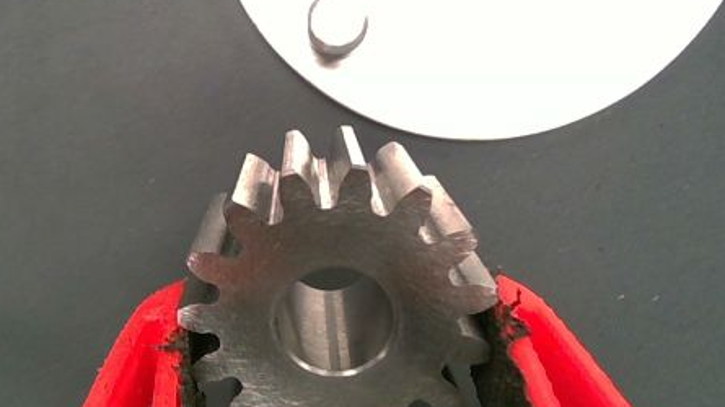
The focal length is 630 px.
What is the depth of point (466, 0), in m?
0.161
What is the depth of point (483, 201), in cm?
17.0
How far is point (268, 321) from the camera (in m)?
0.081
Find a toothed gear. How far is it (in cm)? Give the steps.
Location: (339, 347)
Edge pixels: (223, 378), (454, 205)
Size in pixels = sqrt((454 - 223)**2 + (378 - 205)**2) = 289 px
Physical size ~ 3.8 cm
Depth = focal length * physical size / size in pixels = 630 * 3.8 / 289 = 8.3 cm
